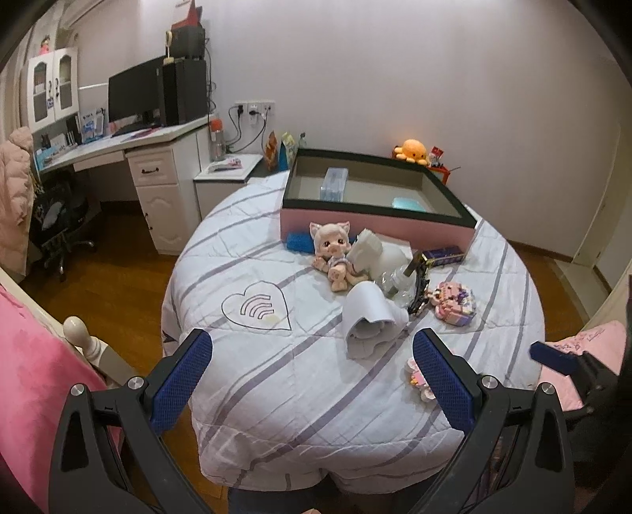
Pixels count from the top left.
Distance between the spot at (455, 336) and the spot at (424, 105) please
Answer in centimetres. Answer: My estimate is 144.3 cm.
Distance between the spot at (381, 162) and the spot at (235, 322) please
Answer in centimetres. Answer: My estimate is 42.5 cm.
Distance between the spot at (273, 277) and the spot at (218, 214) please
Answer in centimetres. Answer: My estimate is 16.5 cm.
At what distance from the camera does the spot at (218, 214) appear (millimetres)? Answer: Somewhere near 353 mm.
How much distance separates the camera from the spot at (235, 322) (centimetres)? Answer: Approximately 21.3 cm.
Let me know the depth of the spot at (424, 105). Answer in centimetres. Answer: About 111.4 cm.
